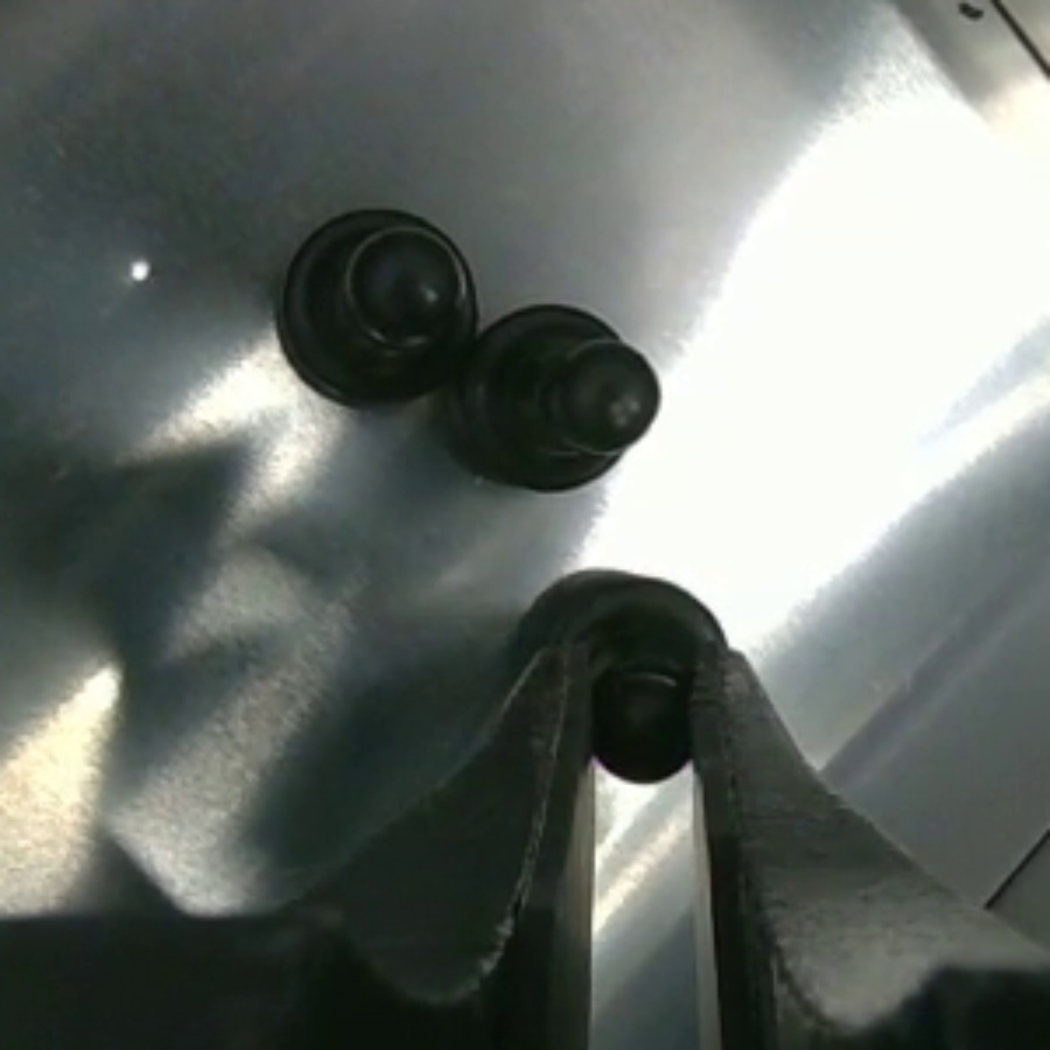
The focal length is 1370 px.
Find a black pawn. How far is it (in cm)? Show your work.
Location: (376, 306)
Edges: (282, 321), (473, 294)
Span in the image = √((473 − 282)² + (321 − 294)²) = 193 px
Physical span ≈ 2.1 cm
Depth = focal length × physical span ÷ span in the image = 1370 × 2.1 ÷ 193 = 14.9 cm
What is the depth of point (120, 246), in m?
0.15
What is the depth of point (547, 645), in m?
0.16
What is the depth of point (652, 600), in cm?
16.2
